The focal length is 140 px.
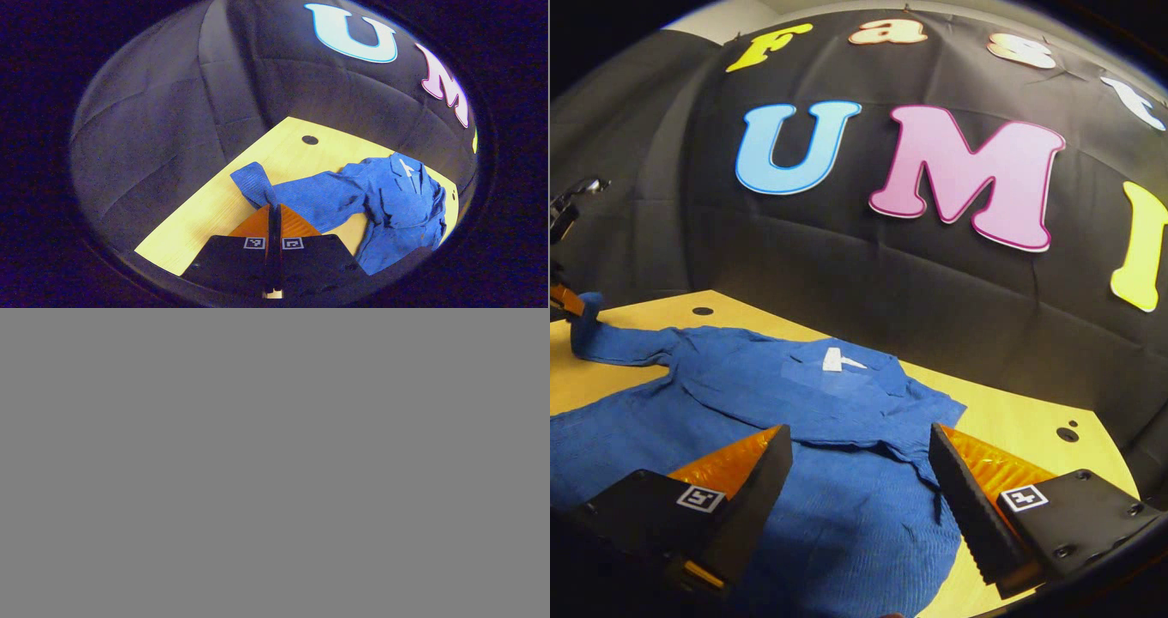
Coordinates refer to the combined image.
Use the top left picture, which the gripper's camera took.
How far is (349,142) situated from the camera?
0.419m

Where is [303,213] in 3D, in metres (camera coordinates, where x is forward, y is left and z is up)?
(0.202, -0.049, -0.105)

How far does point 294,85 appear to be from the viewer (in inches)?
17.12

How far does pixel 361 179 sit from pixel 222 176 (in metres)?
0.307

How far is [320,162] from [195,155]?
590 millimetres

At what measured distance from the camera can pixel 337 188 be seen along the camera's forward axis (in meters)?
0.242

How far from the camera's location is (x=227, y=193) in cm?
25.8

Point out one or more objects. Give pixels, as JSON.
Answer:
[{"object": "garment", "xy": [398, 205]}]

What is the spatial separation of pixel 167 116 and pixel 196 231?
532 millimetres

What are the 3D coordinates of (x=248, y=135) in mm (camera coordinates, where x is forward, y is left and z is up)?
(713, 140, 128)

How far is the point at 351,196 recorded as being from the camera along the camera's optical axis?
22.7 centimetres

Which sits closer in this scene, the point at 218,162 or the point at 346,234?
the point at 346,234

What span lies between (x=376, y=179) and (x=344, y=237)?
17.4cm

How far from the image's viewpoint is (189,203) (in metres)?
0.228

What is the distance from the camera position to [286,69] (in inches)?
15.34

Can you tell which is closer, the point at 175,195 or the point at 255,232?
the point at 255,232

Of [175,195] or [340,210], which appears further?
[175,195]

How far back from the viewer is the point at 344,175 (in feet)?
0.850
